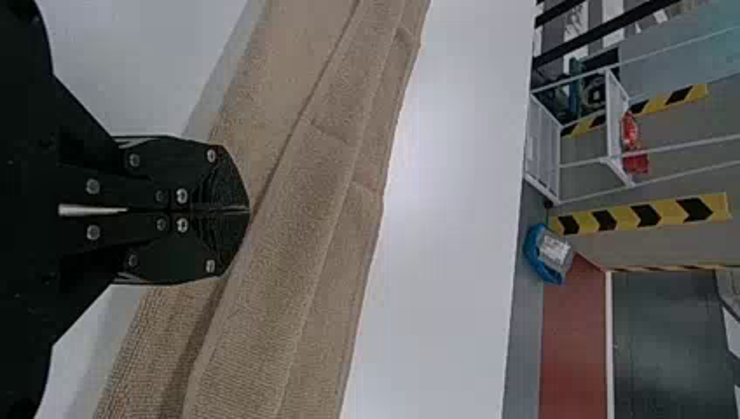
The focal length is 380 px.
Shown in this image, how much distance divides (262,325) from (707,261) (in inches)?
105.71

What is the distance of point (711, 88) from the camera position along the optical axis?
6.074 ft

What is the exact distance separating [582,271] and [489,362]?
2381 millimetres

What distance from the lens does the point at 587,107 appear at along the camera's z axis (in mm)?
2372

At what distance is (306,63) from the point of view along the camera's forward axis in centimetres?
31.1

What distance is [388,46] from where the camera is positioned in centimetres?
36.5

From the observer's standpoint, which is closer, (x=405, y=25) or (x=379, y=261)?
(x=379, y=261)

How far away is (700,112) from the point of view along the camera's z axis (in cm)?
183.9

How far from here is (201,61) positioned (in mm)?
274

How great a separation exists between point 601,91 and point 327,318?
104.25 inches

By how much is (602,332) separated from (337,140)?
282.2 centimetres

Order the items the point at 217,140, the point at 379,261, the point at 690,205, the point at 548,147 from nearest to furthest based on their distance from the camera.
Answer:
the point at 217,140, the point at 379,261, the point at 690,205, the point at 548,147

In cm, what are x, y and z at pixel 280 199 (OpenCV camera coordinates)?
(-6.9, -0.6, 27.5)

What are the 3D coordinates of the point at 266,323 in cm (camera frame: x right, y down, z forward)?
(-7.2, 7.7, 24.9)

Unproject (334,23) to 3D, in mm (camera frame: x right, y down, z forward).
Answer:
(-37, -166, 339)

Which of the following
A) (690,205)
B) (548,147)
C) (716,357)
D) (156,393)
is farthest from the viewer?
(716,357)

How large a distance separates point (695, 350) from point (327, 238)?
16.615 feet

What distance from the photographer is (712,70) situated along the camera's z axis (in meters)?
1.88

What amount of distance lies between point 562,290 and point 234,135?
7.770ft

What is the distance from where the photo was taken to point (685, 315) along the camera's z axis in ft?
12.47

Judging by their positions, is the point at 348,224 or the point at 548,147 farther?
the point at 548,147

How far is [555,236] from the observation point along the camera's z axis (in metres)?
2.03

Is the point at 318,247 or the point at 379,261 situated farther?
the point at 379,261
